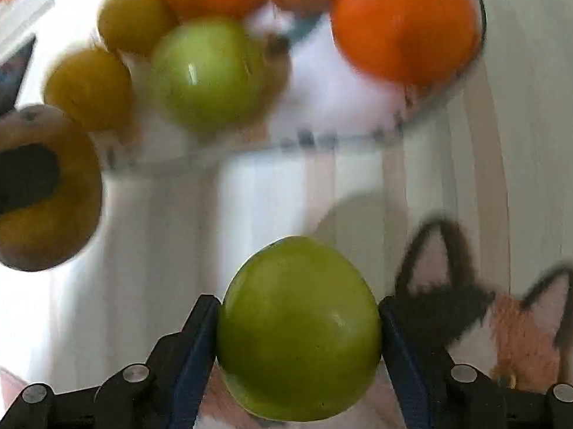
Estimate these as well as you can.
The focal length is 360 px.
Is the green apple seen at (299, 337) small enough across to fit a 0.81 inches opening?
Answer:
Nope.
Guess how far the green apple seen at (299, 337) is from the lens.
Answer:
9.3 centimeters.
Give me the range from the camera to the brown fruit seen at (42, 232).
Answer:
11.8 centimeters.
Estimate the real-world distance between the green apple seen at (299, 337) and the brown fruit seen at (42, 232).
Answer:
10.9 centimeters.
